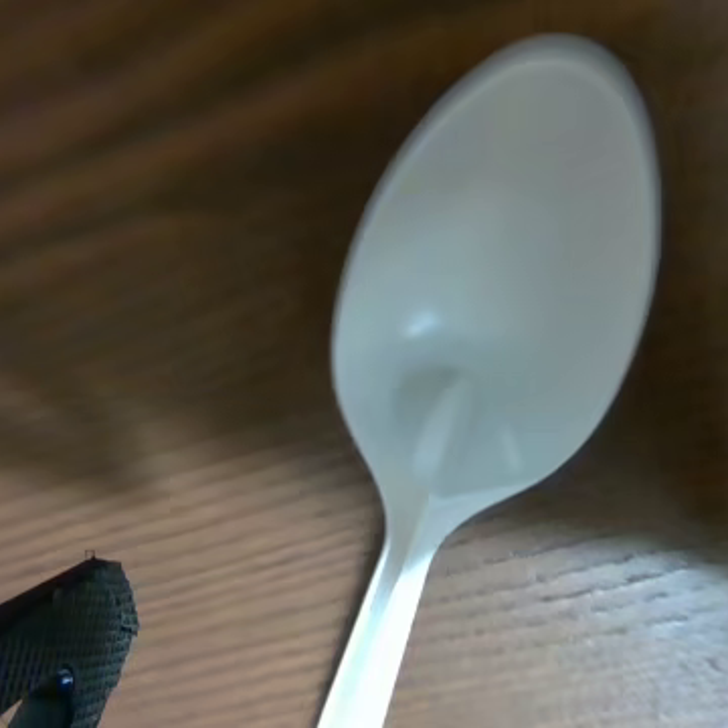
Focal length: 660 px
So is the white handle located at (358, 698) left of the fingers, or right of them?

left

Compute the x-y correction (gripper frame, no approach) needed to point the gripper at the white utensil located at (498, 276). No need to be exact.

1 centimeter right, then 4 centimeters up

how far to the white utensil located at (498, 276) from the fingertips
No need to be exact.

5 centimeters

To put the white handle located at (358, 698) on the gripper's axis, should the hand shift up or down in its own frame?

down

